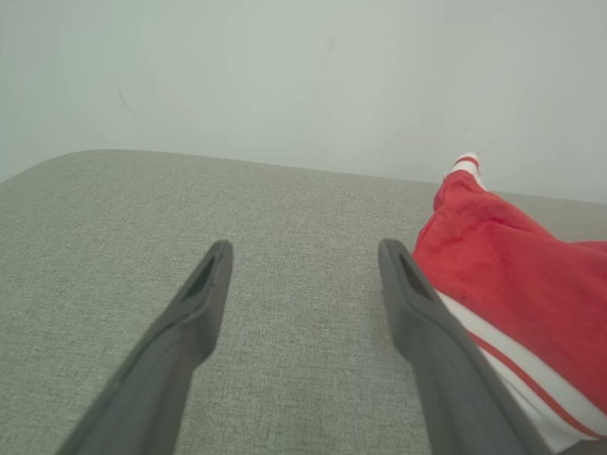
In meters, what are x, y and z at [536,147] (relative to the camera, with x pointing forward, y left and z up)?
(0.594, -0.387, 0.133)

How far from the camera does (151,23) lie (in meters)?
0.526

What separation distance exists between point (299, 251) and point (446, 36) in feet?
1.419

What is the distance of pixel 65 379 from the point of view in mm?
183

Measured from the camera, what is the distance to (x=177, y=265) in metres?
0.260

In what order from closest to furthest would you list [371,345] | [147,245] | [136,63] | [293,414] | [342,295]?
[293,414] < [371,345] < [342,295] < [147,245] < [136,63]

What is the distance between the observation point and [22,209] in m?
0.320

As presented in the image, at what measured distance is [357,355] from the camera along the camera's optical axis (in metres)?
0.210

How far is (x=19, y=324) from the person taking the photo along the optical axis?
20.8 cm

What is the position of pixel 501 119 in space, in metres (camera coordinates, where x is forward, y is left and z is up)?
(0.575, -0.317, 0.174)

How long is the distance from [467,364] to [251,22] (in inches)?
22.40

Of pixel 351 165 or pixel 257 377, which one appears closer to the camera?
pixel 257 377

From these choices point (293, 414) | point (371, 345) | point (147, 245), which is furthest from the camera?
point (147, 245)

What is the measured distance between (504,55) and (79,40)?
2.090 feet

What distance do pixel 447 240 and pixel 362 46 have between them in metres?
0.438

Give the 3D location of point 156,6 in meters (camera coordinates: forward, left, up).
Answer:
(0.515, 0.211, 0.319)

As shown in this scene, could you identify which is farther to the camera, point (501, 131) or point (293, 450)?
point (501, 131)

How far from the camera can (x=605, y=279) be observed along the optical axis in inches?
6.13

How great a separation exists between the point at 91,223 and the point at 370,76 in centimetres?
44.1

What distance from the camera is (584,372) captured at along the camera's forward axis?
0.474 ft

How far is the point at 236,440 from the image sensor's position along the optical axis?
168 mm

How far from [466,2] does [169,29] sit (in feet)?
1.397

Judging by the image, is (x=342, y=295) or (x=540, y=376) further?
(x=342, y=295)
